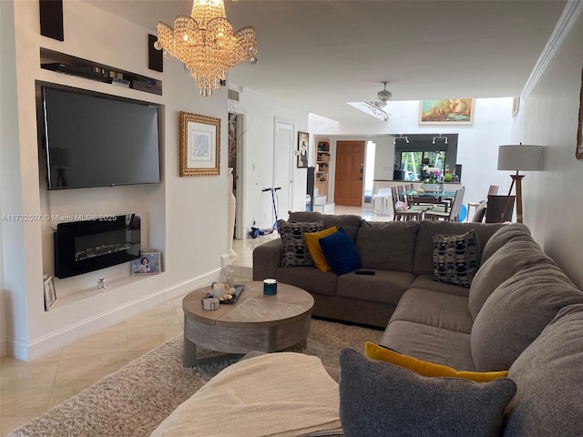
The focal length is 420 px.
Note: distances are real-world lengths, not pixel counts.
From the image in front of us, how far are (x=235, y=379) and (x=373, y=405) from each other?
2.45ft

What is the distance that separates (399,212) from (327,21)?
4786 mm

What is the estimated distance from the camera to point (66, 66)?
298 centimetres

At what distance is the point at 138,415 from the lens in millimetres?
2297

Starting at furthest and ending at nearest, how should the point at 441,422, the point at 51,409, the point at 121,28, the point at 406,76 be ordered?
the point at 406,76 → the point at 121,28 → the point at 51,409 → the point at 441,422

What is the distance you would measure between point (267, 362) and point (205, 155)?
123 inches

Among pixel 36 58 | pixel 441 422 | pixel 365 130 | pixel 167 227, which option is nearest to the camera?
pixel 441 422

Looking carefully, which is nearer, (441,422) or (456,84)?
(441,422)

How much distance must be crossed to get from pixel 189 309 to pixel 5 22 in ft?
7.11

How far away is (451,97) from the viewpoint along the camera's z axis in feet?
23.7

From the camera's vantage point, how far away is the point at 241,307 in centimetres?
278

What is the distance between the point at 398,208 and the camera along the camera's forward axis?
7695 millimetres

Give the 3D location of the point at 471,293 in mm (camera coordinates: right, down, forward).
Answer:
(1194, 499, 2818)

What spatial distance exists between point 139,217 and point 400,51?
9.93ft

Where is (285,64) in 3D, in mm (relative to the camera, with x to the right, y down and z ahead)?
(-68, -1773, 4875)

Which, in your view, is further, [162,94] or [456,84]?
[456,84]

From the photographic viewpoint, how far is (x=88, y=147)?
3.23m

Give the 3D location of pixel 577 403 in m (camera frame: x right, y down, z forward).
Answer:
(0.65, 0.42, 0.96)

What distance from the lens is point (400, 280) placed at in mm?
3498

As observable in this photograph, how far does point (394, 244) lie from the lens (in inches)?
152

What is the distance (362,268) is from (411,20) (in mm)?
2109

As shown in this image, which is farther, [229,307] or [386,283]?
[386,283]

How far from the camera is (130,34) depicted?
3537 mm
